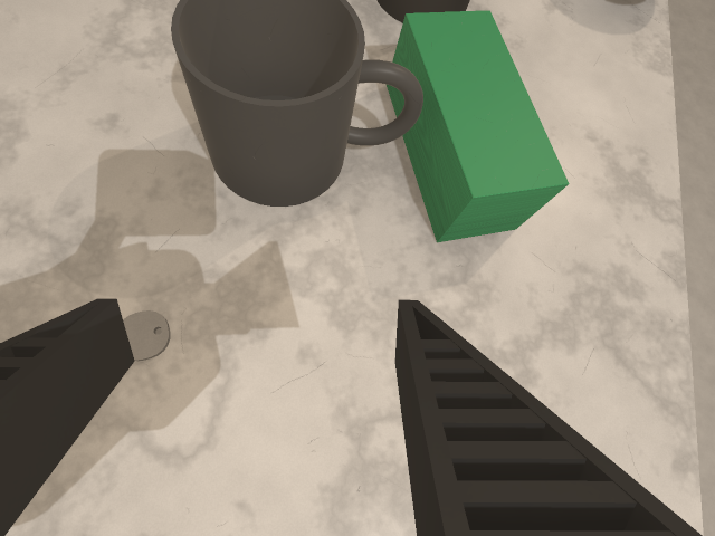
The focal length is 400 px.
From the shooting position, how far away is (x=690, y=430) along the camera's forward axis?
0.743 ft

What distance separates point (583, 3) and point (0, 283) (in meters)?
0.46

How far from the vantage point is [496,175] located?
201 millimetres

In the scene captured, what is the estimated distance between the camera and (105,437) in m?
0.18

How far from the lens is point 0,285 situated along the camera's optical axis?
0.20m

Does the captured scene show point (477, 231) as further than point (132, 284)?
Yes

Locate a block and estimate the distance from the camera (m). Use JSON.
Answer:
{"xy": [473, 127], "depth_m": 0.209}

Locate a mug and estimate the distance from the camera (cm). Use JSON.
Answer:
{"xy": [282, 67], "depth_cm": 24.0}

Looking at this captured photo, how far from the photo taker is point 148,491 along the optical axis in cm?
18.0

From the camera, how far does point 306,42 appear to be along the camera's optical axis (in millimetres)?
221

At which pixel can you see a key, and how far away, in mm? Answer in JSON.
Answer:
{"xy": [146, 334], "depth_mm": 200}

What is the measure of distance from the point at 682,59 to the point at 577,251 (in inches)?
86.26

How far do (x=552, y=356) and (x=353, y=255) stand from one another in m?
0.13

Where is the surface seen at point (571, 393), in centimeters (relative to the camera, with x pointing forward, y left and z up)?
(22.4, -11.9, -7.0)

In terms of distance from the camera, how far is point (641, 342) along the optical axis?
0.24m

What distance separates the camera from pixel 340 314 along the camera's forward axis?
0.22 metres

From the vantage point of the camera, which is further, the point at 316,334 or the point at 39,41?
the point at 39,41

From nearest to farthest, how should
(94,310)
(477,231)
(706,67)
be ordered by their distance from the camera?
(94,310)
(477,231)
(706,67)

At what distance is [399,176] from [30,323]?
21.4 cm

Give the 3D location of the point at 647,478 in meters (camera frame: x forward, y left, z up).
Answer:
(0.214, -0.154, -0.112)
